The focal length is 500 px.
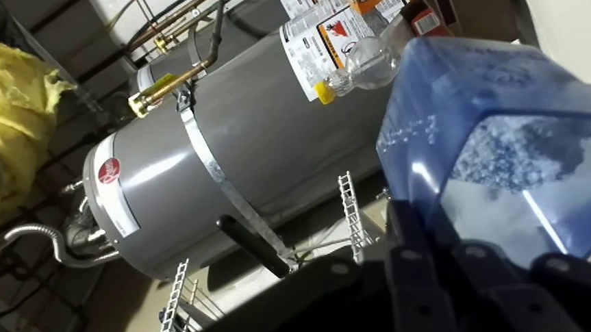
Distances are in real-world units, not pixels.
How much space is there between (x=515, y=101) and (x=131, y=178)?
4.319ft

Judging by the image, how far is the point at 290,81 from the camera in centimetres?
122.4

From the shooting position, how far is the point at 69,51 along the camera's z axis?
2258 millimetres

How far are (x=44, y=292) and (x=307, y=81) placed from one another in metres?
1.422

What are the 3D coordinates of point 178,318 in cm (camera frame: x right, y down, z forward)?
(-21.8, 28.6, 95.7)

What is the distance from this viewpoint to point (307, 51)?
3.952 feet

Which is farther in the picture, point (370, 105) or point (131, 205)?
point (131, 205)

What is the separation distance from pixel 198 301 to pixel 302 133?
463 millimetres

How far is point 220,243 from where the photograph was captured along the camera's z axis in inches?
55.19

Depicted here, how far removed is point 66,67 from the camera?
90.28 inches

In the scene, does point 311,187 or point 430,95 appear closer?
point 430,95

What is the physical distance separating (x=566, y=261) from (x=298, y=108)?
1.120 metres

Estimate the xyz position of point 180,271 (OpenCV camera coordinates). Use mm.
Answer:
(-236, 218, 1054)

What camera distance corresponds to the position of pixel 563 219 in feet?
0.520

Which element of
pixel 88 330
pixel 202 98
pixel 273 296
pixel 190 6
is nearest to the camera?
pixel 273 296

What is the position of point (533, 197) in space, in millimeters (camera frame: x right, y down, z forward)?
(81, 11, 165)

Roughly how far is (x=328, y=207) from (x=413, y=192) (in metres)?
1.180

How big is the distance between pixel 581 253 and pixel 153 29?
2259 mm

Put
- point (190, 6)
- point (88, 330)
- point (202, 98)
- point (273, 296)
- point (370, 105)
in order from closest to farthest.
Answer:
1. point (273, 296)
2. point (370, 105)
3. point (202, 98)
4. point (88, 330)
5. point (190, 6)

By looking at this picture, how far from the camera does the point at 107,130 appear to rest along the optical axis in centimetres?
217.7

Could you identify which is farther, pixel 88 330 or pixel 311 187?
pixel 88 330

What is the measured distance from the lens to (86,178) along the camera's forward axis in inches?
55.58

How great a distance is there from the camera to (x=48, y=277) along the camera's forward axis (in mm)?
1960
